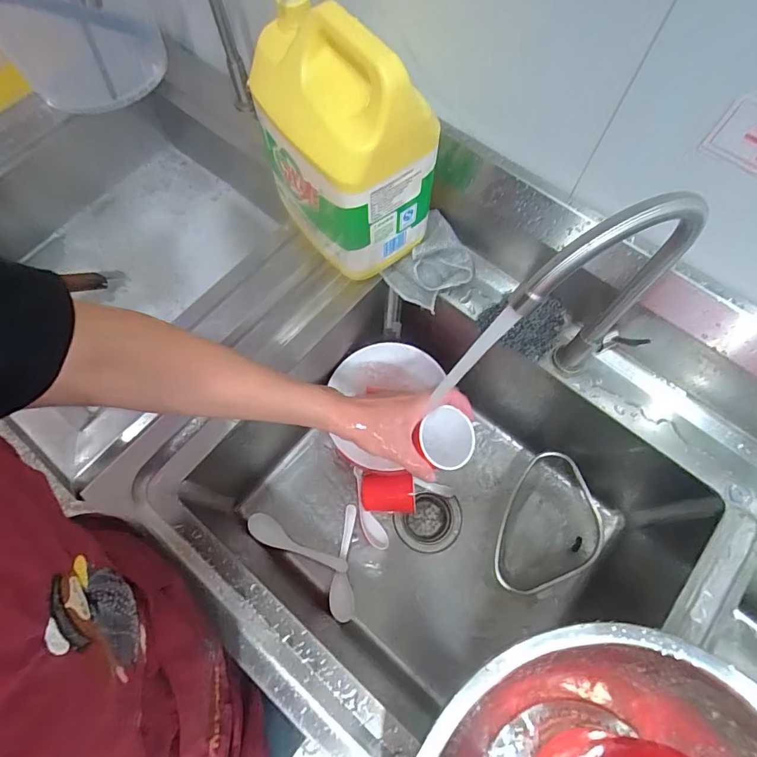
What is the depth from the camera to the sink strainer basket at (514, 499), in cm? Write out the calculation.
Edge pixels: (546, 451), (545, 589)
Physical size across the line of sight ~ 21.6 cm
Apparent size = sqrt((546 - 545)**2 + (589 - 451)**2) = 138 px
Focal length ~ 460 px
Depth = focal length * physical size / apparent size = 460 * 21.6 / 138 = 72.0 cm
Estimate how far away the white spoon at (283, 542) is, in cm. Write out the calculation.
Edge pixels: (248, 517), (343, 572)
Physical size across the line of sight ~ 17.1 cm
Apparent size = sqrt((343 - 248)**2 + (572 - 517)**2) = 110 px
Depth = focal length * physical size / apparent size = 460 * 17.1 / 110 = 71.5 cm
